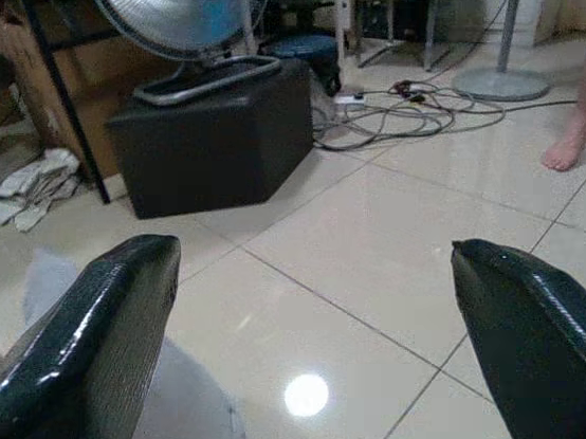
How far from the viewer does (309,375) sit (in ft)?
2.457

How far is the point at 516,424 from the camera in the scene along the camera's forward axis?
0.082 metres

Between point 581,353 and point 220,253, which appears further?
point 220,253

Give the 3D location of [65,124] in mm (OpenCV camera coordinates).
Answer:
(-686, -286, 1272)

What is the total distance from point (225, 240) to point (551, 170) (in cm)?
89.0

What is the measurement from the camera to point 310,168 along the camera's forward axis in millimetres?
1299

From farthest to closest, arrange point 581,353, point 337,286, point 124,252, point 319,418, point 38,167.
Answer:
point 38,167, point 337,286, point 319,418, point 124,252, point 581,353

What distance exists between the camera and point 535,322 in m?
0.073

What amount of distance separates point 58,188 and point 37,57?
14.91 inches

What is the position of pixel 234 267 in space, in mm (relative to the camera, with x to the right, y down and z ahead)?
(-133, 108, 978)

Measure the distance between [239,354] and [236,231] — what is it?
1.199ft

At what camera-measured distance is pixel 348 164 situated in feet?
4.251

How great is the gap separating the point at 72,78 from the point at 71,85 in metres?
0.018

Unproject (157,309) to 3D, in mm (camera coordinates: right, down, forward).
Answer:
(-28, 19, 89)

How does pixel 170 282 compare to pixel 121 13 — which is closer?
pixel 170 282

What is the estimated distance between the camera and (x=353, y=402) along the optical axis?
702 mm

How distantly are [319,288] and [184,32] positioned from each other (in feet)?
2.231

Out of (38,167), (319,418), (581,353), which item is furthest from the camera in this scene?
(38,167)

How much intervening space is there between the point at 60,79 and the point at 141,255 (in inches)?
47.11

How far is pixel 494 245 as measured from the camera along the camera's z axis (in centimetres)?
9.3

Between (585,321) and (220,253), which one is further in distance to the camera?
(220,253)

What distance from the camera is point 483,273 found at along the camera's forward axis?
9.0 cm

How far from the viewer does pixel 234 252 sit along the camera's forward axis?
1.018 meters
